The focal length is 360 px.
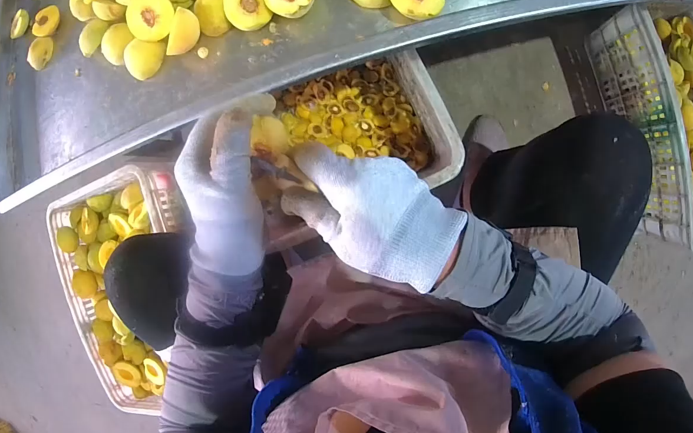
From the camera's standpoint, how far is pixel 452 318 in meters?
0.386

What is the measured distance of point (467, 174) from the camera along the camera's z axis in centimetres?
70.1

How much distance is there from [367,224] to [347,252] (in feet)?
0.087

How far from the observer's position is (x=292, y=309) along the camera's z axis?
1.485 feet

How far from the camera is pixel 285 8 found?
34.7 cm

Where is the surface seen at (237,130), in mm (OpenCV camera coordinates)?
(-71, -55, 224)

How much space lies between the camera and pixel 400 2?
1.082ft

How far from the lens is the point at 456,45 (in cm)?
71.6

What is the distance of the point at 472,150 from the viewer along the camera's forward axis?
710 mm

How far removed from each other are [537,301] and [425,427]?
13.3 centimetres

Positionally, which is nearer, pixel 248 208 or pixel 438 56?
pixel 248 208

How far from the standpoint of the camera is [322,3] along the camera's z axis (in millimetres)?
378

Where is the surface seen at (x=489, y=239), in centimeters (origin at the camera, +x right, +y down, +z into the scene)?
(10.8, 1.9, 25.9)

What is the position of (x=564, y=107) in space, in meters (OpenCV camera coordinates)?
(0.510, -0.236, 0.702)

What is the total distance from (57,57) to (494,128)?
2.823 feet

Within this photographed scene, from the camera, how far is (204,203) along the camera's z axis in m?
0.240

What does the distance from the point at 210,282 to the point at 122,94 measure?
0.336 m

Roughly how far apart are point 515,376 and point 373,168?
0.177 meters

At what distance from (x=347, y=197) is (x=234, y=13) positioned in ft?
0.910
